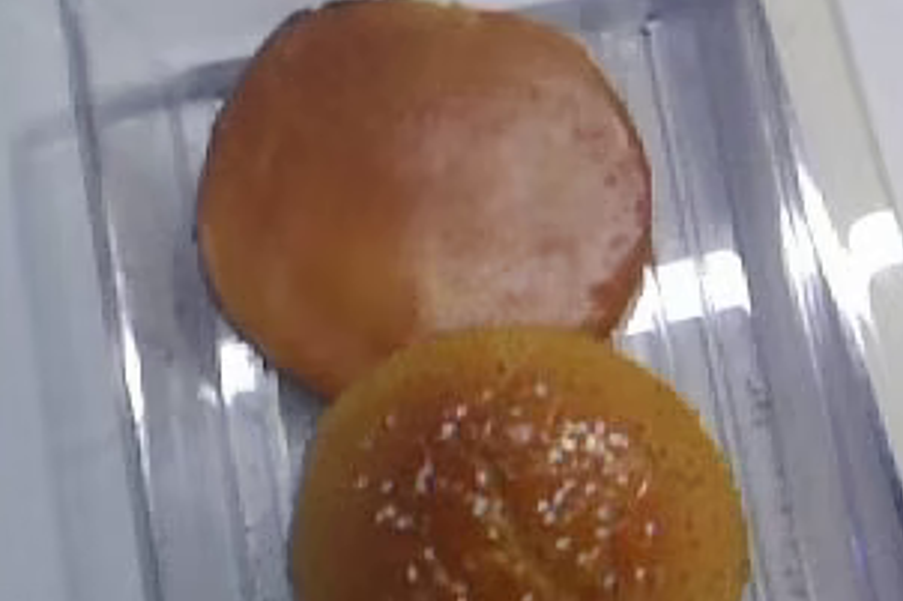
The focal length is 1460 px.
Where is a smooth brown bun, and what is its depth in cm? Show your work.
Location: (420, 189)
Opposite edges: (200, 232), (634, 130)
Apparent size = √((634 − 200)² + (232 − 130)²) = 446 px
True size ≈ 9.3 cm
Distance from the camera = focal length × true size ÷ apparent size = 1460 × 9.3 ÷ 446 = 30.4 cm
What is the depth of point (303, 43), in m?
0.310
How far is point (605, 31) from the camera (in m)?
0.329
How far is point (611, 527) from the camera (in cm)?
27.7
